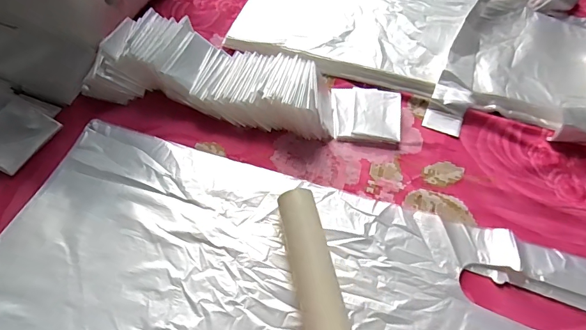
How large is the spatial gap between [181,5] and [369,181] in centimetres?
43.8

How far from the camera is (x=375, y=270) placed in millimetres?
407

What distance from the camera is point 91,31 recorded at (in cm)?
53.2

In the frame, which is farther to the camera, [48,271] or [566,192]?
[566,192]

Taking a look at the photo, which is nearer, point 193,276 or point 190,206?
point 193,276

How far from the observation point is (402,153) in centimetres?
49.8

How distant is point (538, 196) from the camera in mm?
467

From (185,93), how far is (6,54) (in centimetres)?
26.3

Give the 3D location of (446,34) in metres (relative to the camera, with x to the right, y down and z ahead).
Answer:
(0.238, -0.203, 0.615)

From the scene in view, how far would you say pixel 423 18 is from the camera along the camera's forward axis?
0.636m

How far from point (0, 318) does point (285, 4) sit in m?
0.557

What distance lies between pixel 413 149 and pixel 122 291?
36.8cm

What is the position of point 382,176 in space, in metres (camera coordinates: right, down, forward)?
(0.108, 0.014, 0.478)

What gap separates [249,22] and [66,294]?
0.443m

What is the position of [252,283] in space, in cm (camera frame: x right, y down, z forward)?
(-4.1, 11.7, 39.1)

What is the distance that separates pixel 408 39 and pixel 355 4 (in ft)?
0.379

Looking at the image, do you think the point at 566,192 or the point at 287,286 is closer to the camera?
the point at 287,286

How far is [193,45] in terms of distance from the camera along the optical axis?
52.8 cm

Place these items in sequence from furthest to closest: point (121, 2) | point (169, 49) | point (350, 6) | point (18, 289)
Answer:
point (350, 6), point (121, 2), point (169, 49), point (18, 289)

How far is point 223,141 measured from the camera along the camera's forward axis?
19.73 inches

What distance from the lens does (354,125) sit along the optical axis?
506 mm

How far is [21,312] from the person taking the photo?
36.5cm

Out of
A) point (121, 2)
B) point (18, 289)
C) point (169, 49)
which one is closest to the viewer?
point (18, 289)
